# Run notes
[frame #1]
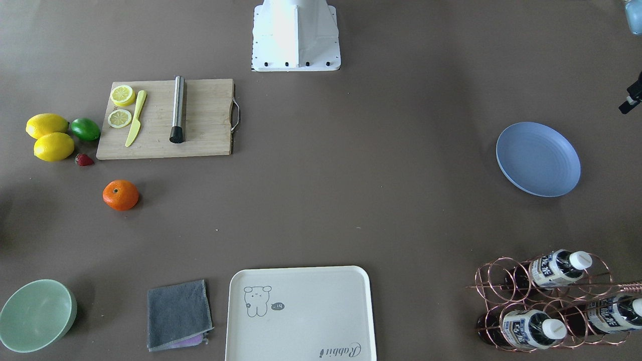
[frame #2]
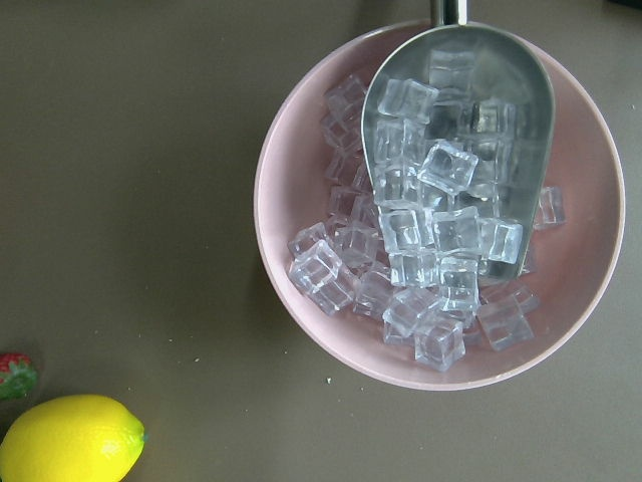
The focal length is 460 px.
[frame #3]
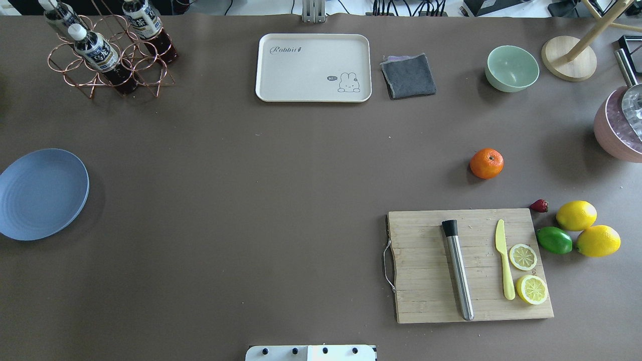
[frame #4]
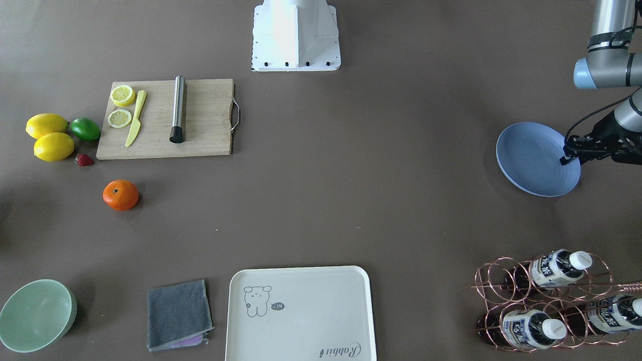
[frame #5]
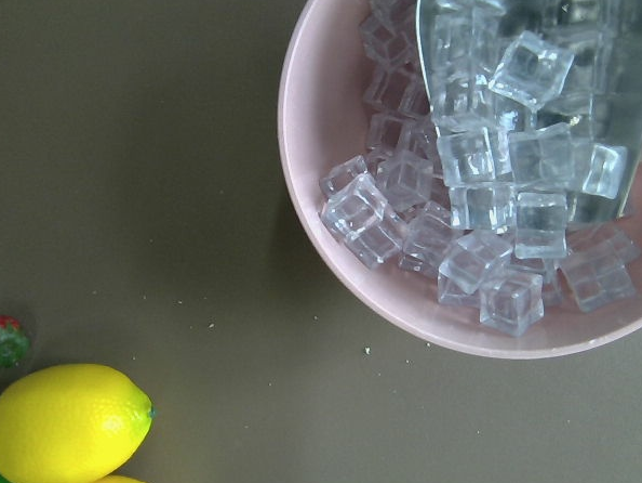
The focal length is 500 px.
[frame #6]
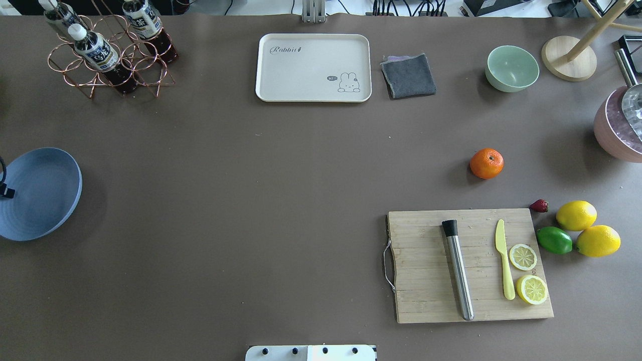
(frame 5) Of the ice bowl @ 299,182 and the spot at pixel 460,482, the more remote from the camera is the spot at pixel 460,482.
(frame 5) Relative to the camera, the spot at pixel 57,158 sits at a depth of 12.6 inches.
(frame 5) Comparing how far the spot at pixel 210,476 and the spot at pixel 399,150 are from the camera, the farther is the spot at pixel 210,476.
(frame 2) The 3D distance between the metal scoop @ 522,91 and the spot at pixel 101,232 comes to 11.9 inches.
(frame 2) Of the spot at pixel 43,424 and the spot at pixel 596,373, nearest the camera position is the spot at pixel 43,424.
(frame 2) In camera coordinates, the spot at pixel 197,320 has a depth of 13.7 inches.
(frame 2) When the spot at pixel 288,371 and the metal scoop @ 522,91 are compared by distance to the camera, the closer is the metal scoop @ 522,91.
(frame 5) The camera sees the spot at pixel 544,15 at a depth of 8.6 inches.
